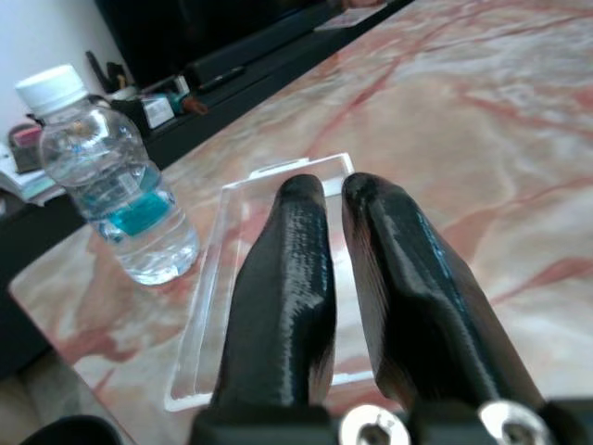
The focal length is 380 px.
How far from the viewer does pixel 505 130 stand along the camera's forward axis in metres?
0.311

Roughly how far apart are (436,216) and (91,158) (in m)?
0.220

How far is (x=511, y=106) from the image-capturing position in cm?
33.8

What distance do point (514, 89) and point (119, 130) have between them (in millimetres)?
353

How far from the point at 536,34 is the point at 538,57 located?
0.077 metres

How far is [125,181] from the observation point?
23.7 centimetres

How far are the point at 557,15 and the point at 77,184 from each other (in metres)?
0.593

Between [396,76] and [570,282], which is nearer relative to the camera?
[570,282]

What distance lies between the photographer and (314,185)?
0.302ft

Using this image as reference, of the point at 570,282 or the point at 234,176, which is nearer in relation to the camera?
the point at 570,282

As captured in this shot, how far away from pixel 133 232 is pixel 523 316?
0.231 m

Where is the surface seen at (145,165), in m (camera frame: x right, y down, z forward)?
(-0.100, -0.038, 0.251)

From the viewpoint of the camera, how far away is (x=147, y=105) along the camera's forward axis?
101.2 centimetres

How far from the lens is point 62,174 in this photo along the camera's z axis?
218 millimetres

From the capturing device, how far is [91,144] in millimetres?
220

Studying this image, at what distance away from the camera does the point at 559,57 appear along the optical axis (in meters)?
0.387

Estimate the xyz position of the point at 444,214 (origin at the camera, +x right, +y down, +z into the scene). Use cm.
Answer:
(10.0, -0.5, 25.3)

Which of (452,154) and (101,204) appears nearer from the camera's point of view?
(101,204)

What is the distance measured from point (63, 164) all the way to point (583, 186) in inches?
12.47

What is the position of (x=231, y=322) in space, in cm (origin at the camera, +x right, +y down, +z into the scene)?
(-1.2, 1.9, 7.0)

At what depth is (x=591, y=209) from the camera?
220 mm

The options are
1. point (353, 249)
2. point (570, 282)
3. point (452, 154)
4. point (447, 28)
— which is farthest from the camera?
point (447, 28)

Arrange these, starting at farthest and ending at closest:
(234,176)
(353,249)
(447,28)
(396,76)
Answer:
1. (447,28)
2. (396,76)
3. (234,176)
4. (353,249)
